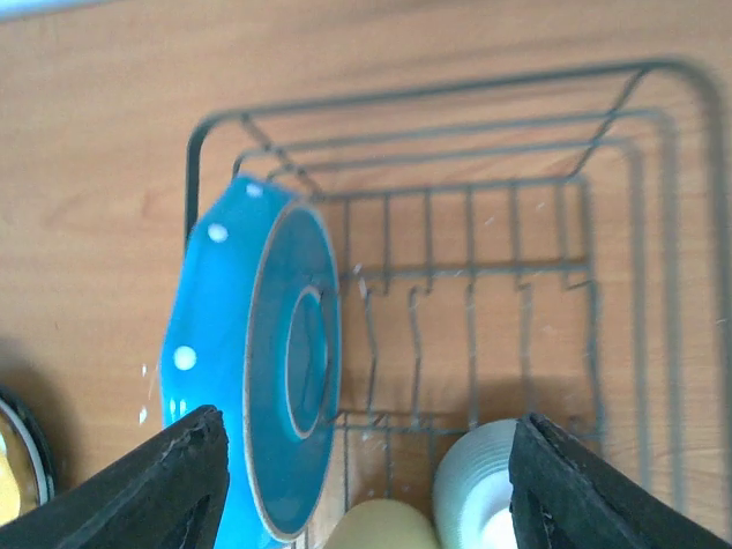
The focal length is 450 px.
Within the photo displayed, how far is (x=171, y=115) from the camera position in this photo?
1.281 ft

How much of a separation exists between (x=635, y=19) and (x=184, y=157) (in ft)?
1.174

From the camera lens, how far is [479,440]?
0.925ft

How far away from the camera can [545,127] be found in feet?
1.038

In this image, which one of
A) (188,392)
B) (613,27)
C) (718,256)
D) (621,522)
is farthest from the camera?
(613,27)

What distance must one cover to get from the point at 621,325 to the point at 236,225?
0.256 metres

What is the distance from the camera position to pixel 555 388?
0.304 meters

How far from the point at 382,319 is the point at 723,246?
22.7 cm

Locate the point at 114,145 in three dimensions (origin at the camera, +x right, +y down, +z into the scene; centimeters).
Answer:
(-22.7, -11.7, 40.3)

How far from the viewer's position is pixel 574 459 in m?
0.072

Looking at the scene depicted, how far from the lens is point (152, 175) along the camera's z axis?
1.283 feet

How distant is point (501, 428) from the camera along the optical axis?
0.284 meters

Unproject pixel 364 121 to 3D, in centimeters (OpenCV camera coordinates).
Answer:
(-0.1, -11.8, 34.8)

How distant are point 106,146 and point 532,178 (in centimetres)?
36.6

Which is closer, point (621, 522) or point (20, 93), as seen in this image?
point (621, 522)

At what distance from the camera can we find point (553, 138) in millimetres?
314

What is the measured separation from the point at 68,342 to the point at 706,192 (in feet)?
1.683

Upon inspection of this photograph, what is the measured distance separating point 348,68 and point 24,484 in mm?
417

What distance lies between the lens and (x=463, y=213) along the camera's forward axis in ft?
1.070

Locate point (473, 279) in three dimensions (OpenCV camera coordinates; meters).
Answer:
(0.077, 0.003, 0.322)

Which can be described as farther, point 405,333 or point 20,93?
point 20,93

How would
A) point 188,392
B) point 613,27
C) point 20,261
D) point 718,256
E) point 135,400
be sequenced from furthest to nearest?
point 20,261, point 135,400, point 613,27, point 718,256, point 188,392

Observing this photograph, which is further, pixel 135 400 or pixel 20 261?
pixel 20 261
